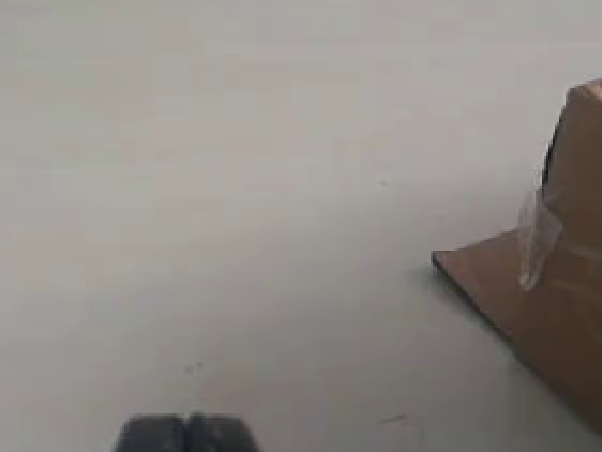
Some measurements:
Comparing the spot at (266, 103) and the spot at (28, 444), the smaller distance from the camera belongs to the spot at (28, 444).
The spot at (558, 330) is at a depth of 356 mm.
Measured point to point, the spot at (558, 330) and the spot at (82, 414) are 161 mm apart.
The spot at (82, 414) lies at roughly 357 mm from the camera.
